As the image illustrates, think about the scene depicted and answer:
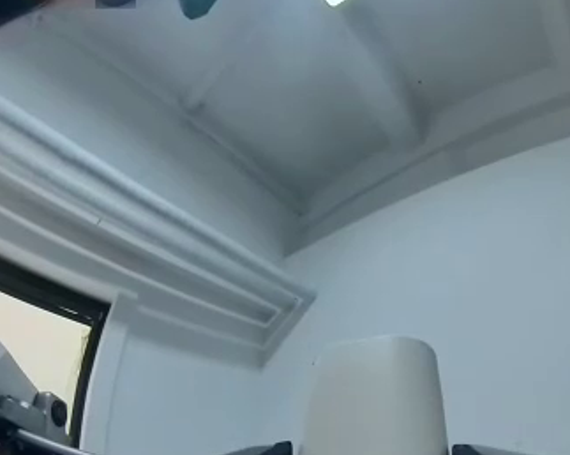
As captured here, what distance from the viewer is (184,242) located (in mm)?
1629

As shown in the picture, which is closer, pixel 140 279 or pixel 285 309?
pixel 140 279

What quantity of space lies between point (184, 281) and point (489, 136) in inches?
107.10

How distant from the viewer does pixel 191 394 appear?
1.58 m

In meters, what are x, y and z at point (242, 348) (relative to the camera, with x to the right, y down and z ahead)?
(-0.376, 0.933, 2.046)

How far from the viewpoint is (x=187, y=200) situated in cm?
234.6

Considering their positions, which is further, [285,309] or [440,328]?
[285,309]

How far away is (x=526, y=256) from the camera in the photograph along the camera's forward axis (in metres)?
0.97

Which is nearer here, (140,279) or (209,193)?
(140,279)

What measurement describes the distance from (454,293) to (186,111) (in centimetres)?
279.2

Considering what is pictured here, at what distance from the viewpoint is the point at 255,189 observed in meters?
2.98

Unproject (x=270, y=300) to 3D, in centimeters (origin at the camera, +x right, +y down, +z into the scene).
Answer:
(-12.6, 56.7, 212.1)

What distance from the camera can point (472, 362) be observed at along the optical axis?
34.48 inches

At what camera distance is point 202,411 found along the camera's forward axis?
1.54 metres

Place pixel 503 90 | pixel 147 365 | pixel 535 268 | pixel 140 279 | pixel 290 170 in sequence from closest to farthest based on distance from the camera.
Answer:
pixel 535 268, pixel 147 365, pixel 140 279, pixel 503 90, pixel 290 170

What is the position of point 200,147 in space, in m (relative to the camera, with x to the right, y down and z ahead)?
(-0.809, -0.773, 2.727)

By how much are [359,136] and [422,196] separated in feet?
4.01

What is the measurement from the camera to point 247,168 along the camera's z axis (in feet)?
9.88

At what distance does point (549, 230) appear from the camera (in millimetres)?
948

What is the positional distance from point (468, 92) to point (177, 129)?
8.883 ft

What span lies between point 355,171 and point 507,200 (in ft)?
5.89

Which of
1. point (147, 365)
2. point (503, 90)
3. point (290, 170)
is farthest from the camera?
point (290, 170)

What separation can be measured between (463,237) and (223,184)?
2.14m
